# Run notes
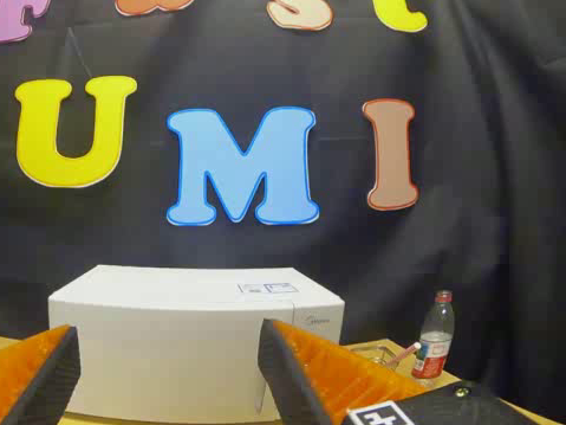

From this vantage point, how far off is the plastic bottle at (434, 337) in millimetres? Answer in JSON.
{"value_mm": 607}

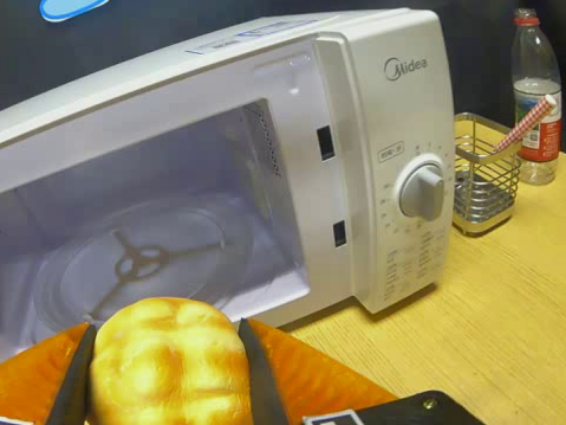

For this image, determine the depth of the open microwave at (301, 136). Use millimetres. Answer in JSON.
{"value_mm": 204}

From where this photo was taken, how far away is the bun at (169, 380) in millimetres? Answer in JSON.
{"value_mm": 104}

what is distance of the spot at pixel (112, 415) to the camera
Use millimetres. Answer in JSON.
{"value_mm": 96}

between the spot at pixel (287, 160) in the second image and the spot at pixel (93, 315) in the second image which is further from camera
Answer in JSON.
{"value": "spot at pixel (93, 315) in the second image"}

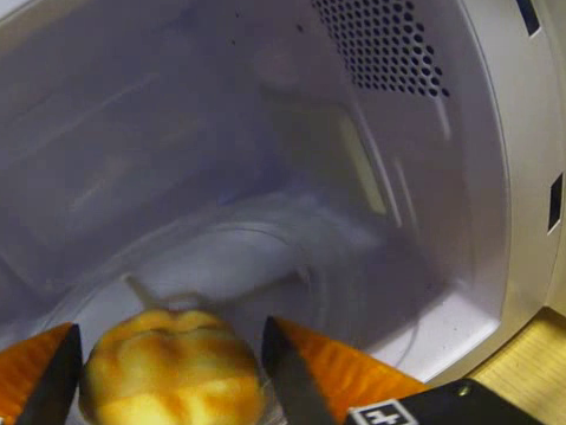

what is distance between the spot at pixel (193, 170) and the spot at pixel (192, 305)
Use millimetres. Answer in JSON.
{"value_mm": 117}

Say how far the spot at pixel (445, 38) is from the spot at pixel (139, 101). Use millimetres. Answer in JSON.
{"value_mm": 213}

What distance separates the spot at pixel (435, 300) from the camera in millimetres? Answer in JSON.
{"value_mm": 165}

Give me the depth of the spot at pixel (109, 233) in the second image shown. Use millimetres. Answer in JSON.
{"value_mm": 393}

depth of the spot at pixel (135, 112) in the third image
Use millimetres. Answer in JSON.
{"value_mm": 241}

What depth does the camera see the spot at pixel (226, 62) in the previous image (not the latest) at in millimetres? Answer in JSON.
{"value_mm": 162}

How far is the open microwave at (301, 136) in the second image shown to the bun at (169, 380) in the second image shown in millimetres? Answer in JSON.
{"value_mm": 150}

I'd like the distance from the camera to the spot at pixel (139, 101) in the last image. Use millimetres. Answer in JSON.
{"value_mm": 238}

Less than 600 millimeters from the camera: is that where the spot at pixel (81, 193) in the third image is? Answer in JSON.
{"value": true}

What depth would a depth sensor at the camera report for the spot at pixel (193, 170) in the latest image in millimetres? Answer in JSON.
{"value_mm": 277}

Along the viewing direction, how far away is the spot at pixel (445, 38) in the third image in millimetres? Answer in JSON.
{"value_mm": 80}

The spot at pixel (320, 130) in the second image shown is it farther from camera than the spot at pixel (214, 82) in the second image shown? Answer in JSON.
{"value": true}

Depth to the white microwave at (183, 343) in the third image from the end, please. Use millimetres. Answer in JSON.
{"value_mm": 458}

